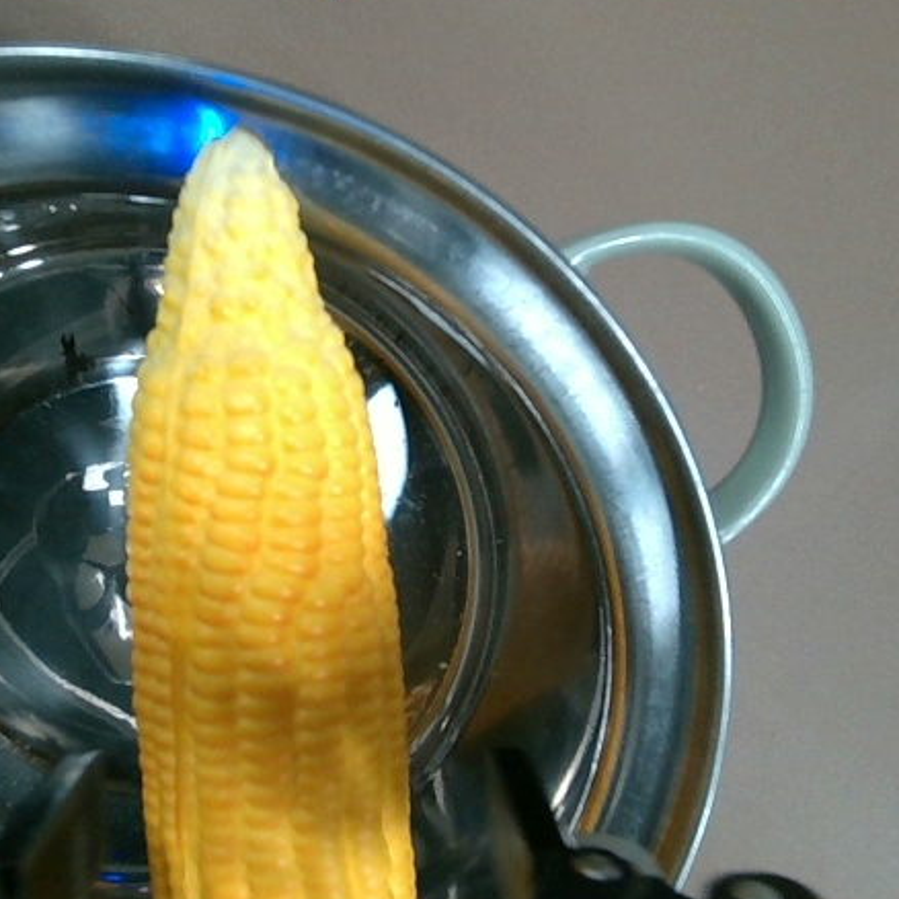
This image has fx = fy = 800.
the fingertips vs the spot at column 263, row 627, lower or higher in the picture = Lower.
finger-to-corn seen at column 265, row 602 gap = 4.6 centimetres.
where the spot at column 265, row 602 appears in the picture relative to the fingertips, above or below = Above.
